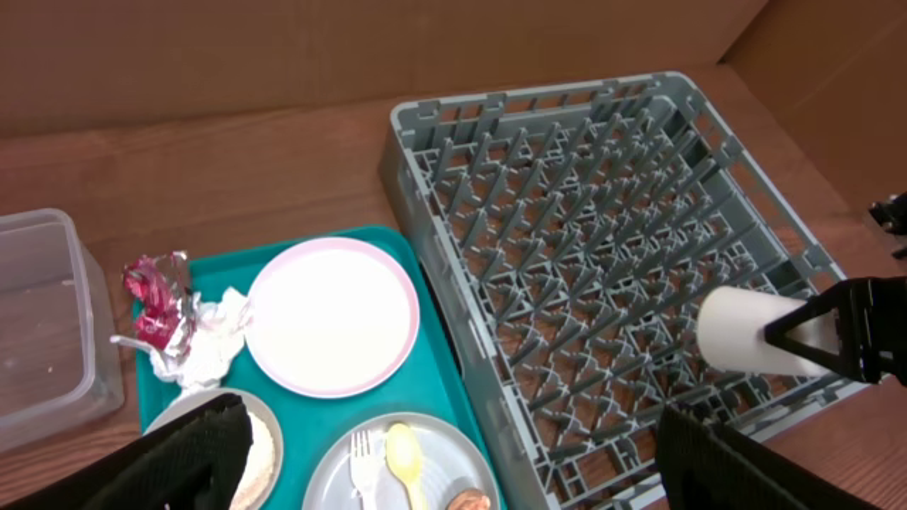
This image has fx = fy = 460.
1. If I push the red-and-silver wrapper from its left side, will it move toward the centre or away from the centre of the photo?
toward the centre
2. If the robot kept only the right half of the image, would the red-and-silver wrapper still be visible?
no
